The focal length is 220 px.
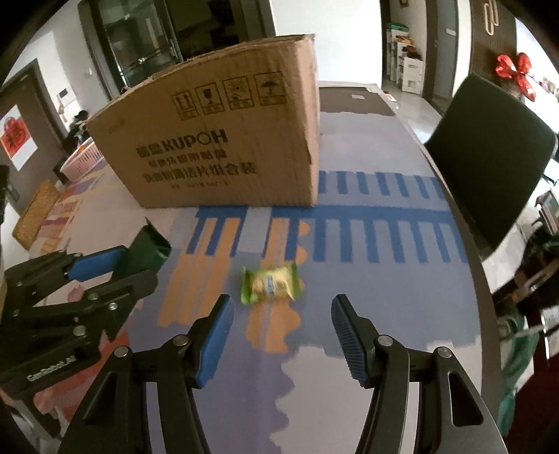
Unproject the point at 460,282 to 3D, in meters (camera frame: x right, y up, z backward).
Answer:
(0.156, -0.037, -0.138)

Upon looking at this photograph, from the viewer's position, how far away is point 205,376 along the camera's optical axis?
0.064 metres

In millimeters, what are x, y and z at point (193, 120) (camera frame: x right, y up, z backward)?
(-67, 90, -133)

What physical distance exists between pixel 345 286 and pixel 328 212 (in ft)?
0.249

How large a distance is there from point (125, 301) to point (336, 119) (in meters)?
0.369

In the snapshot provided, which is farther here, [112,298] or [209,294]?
[209,294]

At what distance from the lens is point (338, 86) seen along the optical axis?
43.7cm

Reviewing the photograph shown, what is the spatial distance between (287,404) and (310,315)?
6.9 centimetres

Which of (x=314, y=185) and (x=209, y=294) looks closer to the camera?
(x=209, y=294)

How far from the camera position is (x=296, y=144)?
0.471ft

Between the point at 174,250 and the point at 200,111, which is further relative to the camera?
the point at 174,250

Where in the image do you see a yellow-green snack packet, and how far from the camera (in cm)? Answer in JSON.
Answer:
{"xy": [271, 283], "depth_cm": 15.4}

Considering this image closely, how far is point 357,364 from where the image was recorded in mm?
72

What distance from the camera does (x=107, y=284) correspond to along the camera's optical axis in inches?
3.65

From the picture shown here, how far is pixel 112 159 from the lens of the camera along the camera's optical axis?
172 millimetres

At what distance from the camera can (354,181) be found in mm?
221

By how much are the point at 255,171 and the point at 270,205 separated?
1.80 inches

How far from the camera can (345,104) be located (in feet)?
1.169
